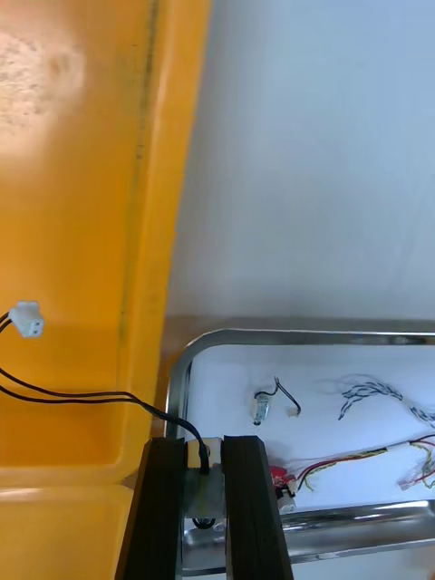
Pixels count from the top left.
How far is pixel (409, 522) from me, looking through this camera? Use a full sentence.

Pixel (409, 522) appears at a camera distance of 39.2 centimetres.

Estimate the camera's range to pixel (62, 176). Use a full sentence.

Pixel (62, 176) is at a depth of 21.3 centimetres.

Identify whichever of pixel (31, 169) and pixel (325, 226) lies farther from the camera. Use a full sentence.

Between pixel (31, 169) and pixel (325, 226), the one lying at greater depth is pixel (325, 226).

Along the viewing direction, how far away is pixel (392, 14)? Use a full sentence.

Along the camera's viewing axis, pixel (392, 14) is 21.7 centimetres out.

Give the depth of pixel (390, 319) relative to the camera. Use a full sentence.

The camera sees pixel (390, 319) at a depth of 29.9 centimetres.

Looking at this photo, what's the depth of pixel (33, 63)? Use a full sentence.

In camera coordinates, pixel (33, 63) has a depth of 19.1 centimetres.

For the log: distance between pixel (325, 226) and pixel (33, 63)? Use a full sentence.

The estimated distance from pixel (33, 63) to pixel (325, 226) is 20.8 centimetres.

